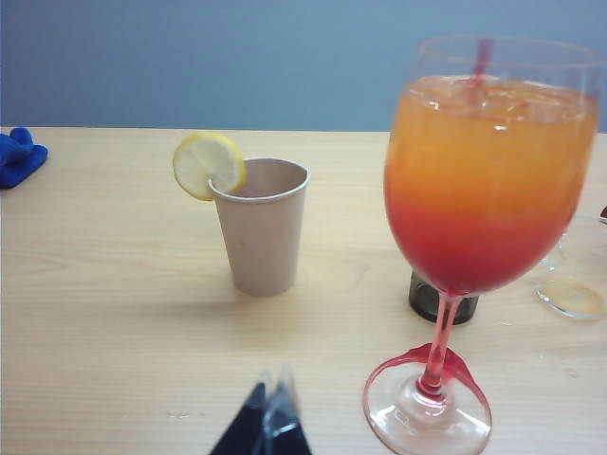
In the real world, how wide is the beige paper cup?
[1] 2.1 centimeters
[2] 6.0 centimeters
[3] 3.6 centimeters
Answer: [2] 6.0 centimeters
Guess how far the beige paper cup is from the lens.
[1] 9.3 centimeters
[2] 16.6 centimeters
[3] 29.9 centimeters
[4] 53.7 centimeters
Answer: [3] 29.9 centimeters
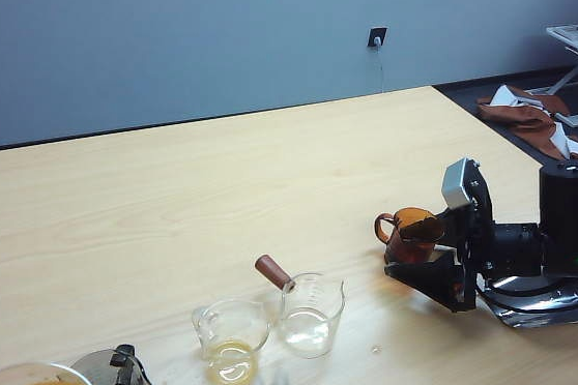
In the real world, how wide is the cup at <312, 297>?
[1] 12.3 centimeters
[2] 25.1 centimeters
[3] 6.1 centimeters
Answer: [3] 6.1 centimeters
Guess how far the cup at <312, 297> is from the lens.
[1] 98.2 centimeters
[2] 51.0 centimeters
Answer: [2] 51.0 centimeters
